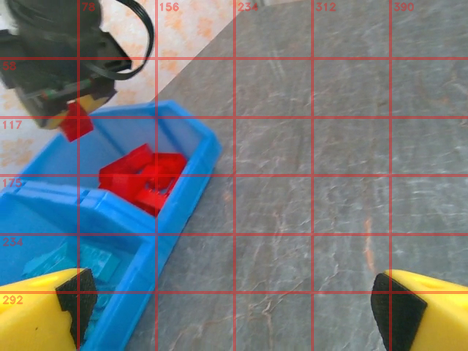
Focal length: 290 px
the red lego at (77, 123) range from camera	312mm
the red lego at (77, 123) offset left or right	172mm left
